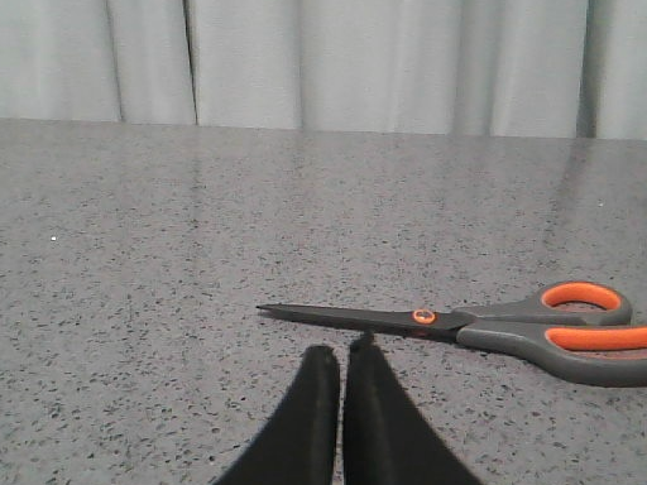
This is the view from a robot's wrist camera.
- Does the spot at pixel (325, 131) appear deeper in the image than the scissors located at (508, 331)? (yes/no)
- yes
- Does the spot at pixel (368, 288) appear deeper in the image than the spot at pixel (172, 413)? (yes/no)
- yes
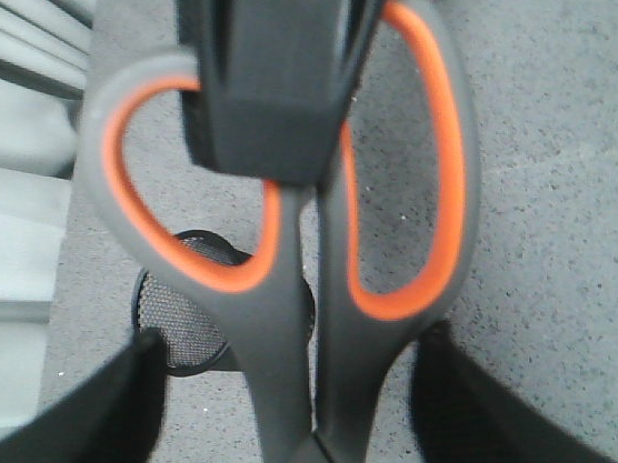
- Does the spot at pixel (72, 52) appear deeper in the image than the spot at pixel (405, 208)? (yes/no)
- yes
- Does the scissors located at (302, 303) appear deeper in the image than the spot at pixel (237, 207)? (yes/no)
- no
